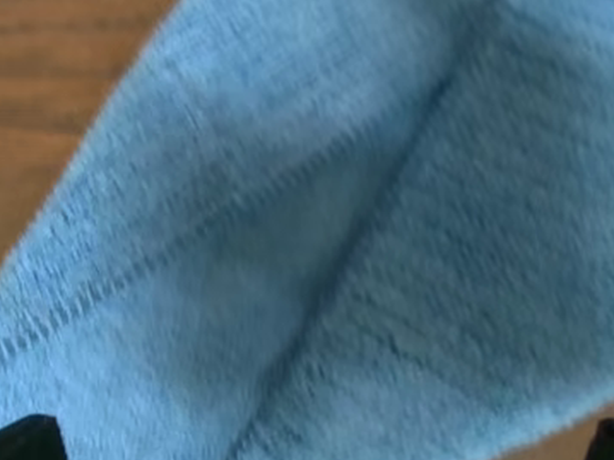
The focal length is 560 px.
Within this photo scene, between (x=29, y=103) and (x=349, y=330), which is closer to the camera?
(x=349, y=330)

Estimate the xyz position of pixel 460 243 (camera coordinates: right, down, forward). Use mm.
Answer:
(40, 4, 143)

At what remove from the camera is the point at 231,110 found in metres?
0.148

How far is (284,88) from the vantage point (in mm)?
150

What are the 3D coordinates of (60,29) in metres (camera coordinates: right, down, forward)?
(-0.075, -0.061, 0.172)

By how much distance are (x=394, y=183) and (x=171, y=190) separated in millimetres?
59

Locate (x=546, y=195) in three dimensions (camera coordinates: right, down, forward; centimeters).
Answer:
(6.1, -0.9, 14.1)

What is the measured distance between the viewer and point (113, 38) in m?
0.170

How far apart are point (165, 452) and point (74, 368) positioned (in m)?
0.034

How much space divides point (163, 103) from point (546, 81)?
10.0cm

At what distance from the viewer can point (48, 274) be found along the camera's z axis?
148 millimetres

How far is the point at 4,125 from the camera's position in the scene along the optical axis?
17.0 cm

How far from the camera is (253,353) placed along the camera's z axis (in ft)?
0.491

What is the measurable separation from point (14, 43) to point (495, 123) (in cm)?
14.4

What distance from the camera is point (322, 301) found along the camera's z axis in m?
0.147

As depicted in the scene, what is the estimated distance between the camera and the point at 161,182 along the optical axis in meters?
0.147

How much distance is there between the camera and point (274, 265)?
0.151 meters

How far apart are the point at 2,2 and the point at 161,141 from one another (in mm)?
78

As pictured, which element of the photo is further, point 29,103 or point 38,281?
point 29,103

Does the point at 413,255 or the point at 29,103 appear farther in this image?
the point at 29,103

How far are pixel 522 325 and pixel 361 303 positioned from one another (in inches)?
1.61
